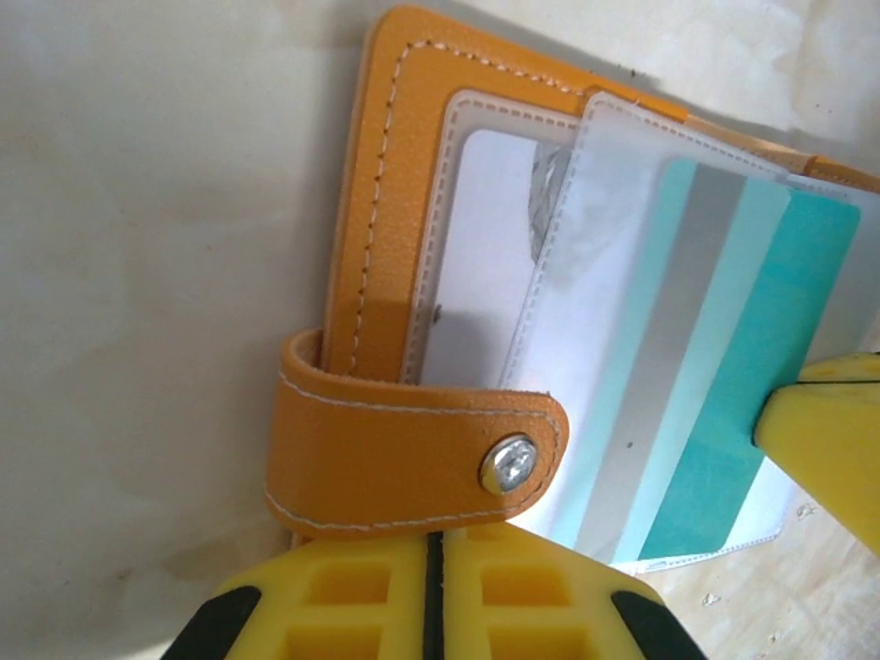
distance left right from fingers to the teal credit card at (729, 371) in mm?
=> right: 61
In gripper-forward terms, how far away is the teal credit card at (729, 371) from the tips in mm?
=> 28
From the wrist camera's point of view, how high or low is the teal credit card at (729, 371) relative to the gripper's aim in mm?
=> up: 16
